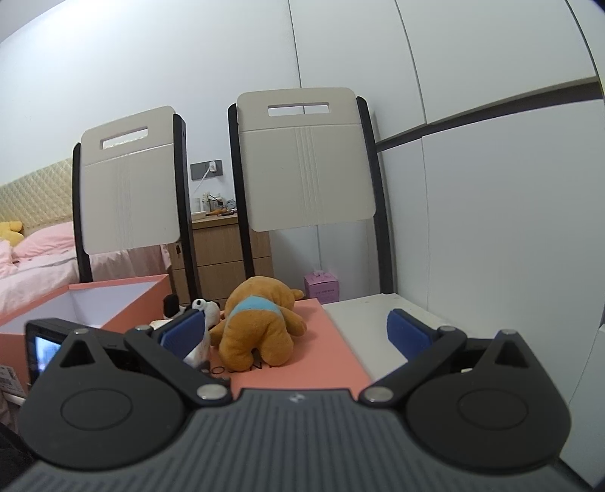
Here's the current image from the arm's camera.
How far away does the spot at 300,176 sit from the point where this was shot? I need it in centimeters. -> 61.0
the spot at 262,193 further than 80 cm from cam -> No.
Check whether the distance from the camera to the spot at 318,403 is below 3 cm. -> No.
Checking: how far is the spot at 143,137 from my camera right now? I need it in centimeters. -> 57.6
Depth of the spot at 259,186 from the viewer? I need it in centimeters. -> 59.9
